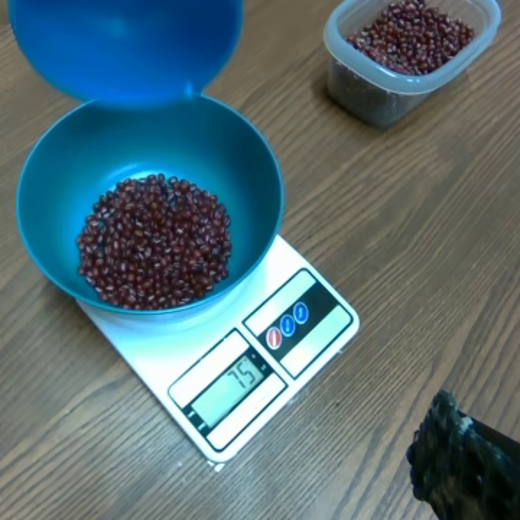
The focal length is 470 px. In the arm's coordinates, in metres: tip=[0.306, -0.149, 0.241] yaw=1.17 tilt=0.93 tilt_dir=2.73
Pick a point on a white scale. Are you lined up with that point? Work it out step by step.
White scale: at (224, 358)
Where the gripper would land if it went straight down: (194, 477)
Gap right in the image ≈ 0.020 m
Gap up in the image ≈ 0.076 m
Image right, in the arm's axes = (cos(yaw), sin(yaw)) = (cos(1.17), sin(1.17)) = (0.390, 0.921)
Image up, in the arm's axes = (-sin(yaw), cos(yaw)) = (-0.921, 0.390)
Move = gap right × image right + gap up × image up = 0.020 × (0.390, 0.921) + 0.076 × (-0.921, 0.390) = (-0.062, 0.048) m
Goal = tip + move = (0.306, -0.149) + (-0.062, 0.048) = (0.244, -0.101) m
Length of the move = √((-0.062)² + 0.048²) = 0.078 m
Lined up (within 0.02 m)? 0.078 ≥ 0.02, so no
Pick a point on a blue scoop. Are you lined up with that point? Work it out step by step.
Blue scoop: at (129, 52)
Where the gripper would land if it went straight down: (194, 477)
Gap right in the image ≈ -0.031 m
Gap up in the image ≈ 0.156 m
Image right, in the arm's axes = (cos(yaw), sin(yaw)) = (cos(1.17), sin(1.17)) = (0.390, 0.921)
Image up, in the arm's axes = (-sin(yaw), cos(yaw)) = (-0.921, 0.390)
Move = gap right × image right + gap up × image up = -0.031 × (0.390, 0.921) + 0.156 × (-0.921, 0.390) = (-0.156, 0.032) m
Goal = tip + move = (0.306, -0.149) + (-0.156, 0.032) = (0.150, -0.117) m
Length of the move = √((-0.156)² + 0.032²) = 0.159 m
Lined up (within 0.02 m)? 0.159 ≥ 0.02, so no
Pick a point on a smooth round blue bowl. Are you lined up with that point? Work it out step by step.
Smooth round blue bowl: at (189, 139)
Where the gripper would land if it went straight down: (194, 477)
Gap right in the image ≈ -0.008 m
Gap up in the image ≈ 0.233 m
Image right, in the arm's axes = (cos(yaw), sin(yaw)) = (cos(1.17), sin(1.17)) = (0.390, 0.921)
Image up, in the arm's axes = (-sin(yaw), cos(yaw)) = (-0.921, 0.390)
Move = gap right × image right + gap up × image up = -0.008 × (0.390, 0.921) + 0.233 × (-0.921, 0.390) = (-0.218, 0.084) m
Goal = tip + move = (0.306, -0.149) + (-0.218, 0.084) = (0.088, -0.065) m
Length of the move = √((-0.218)² + 0.084²) = 0.234 m
Lined up (within 0.02 m)? 0.234 ≥ 0.02, so no
